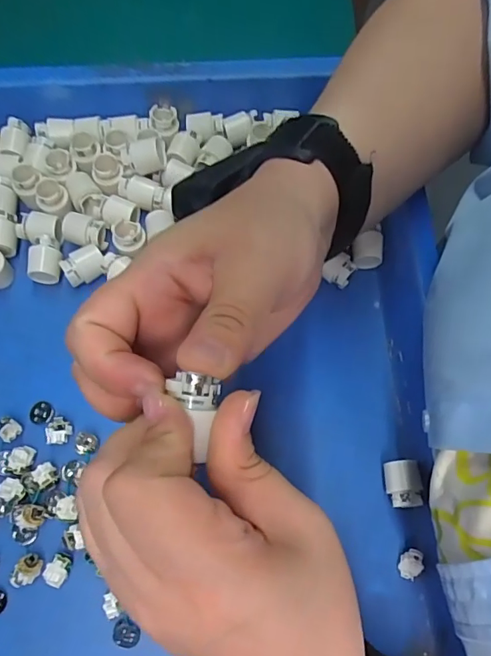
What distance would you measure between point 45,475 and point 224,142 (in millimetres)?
256

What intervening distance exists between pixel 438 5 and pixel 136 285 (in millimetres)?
225

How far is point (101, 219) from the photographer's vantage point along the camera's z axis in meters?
0.336

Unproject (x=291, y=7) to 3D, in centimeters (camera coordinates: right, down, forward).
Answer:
(11.0, -75.9, 128.6)

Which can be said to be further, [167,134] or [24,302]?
[167,134]

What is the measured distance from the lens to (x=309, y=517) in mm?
154

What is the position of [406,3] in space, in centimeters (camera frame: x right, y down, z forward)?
(8.5, -16.9, 28.5)

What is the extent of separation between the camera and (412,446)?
28.9cm

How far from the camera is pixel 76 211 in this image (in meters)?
0.342

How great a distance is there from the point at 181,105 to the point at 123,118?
43 mm

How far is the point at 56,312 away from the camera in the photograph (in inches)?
12.92

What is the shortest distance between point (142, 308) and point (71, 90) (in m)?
0.254

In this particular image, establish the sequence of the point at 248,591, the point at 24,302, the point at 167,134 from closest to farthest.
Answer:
the point at 248,591 < the point at 24,302 < the point at 167,134

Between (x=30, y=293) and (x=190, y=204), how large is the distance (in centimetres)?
14.3

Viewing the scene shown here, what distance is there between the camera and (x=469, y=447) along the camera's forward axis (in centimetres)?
19.7

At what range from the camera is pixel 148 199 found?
347 mm

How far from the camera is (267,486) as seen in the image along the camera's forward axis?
0.507 ft

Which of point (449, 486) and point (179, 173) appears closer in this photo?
point (449, 486)

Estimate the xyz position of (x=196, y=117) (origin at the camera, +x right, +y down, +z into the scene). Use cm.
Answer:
(-3.5, -14.9, 37.3)

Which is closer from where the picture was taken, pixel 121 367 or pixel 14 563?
pixel 121 367

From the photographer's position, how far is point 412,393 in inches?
11.65

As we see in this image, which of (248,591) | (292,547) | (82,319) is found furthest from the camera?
(82,319)

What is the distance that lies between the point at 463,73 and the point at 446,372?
0.498 feet
